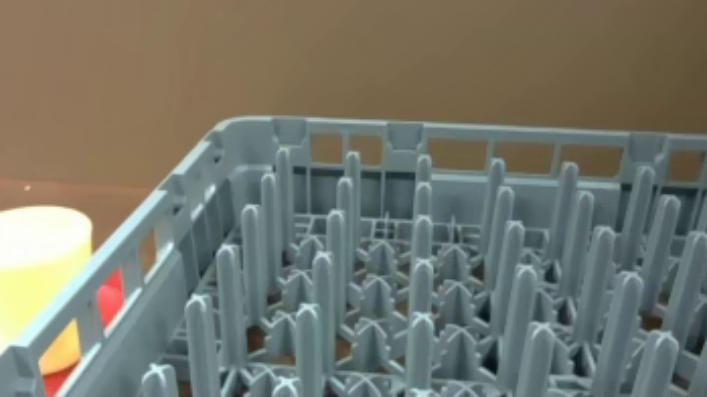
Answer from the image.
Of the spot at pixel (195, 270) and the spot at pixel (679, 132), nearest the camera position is the spot at pixel (195, 270).
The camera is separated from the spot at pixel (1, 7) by 0.605 meters.
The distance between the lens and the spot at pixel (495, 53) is 0.583 meters.
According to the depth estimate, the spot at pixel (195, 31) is 0.599 meters from the camera.
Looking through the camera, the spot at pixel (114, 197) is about 0.635 meters away.
